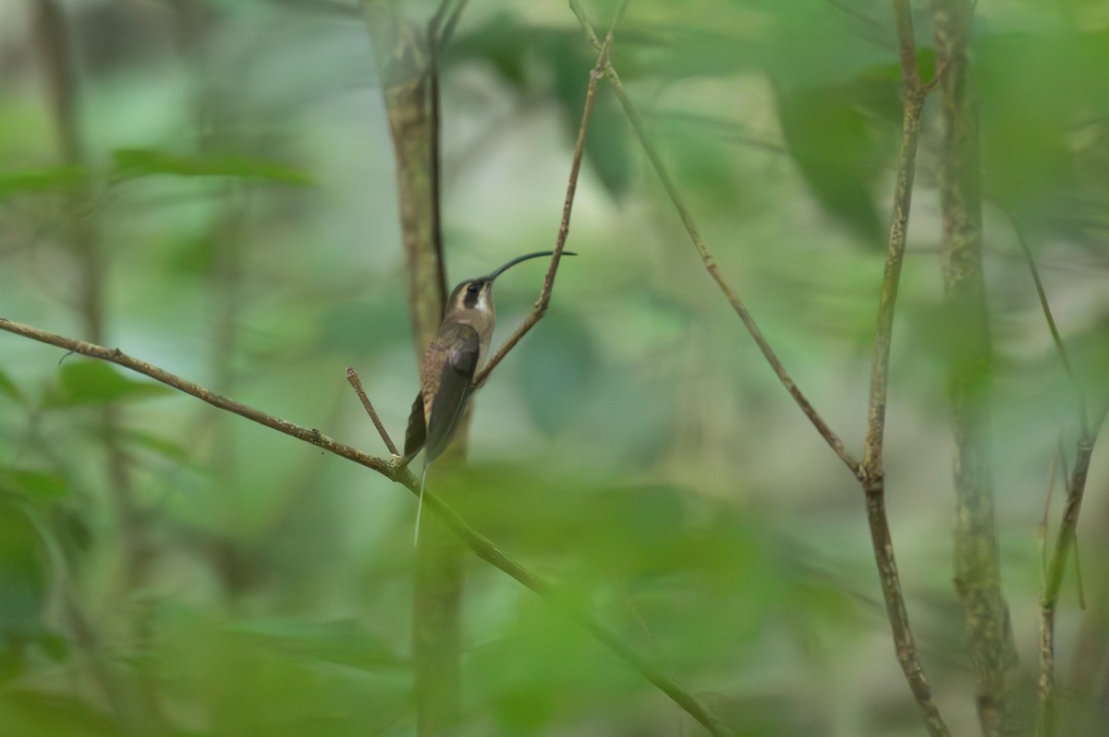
the hummingbird at 454,366 camera depth: 72.5cm
viewer distance to the thin twig at 371,410: 59.6cm
excess range of the spot at 570,63 relative to the green leaf at 201,166: 16.6cm
the diagonal thin branch at 1053,328 depth (from camera): 61.4cm
depth of the spot at 11,584: 71.2cm
camera depth of the spot at 820,141: 77.7cm
line length the spot at 11,584 to the thin twig at 371,410: 22.4cm
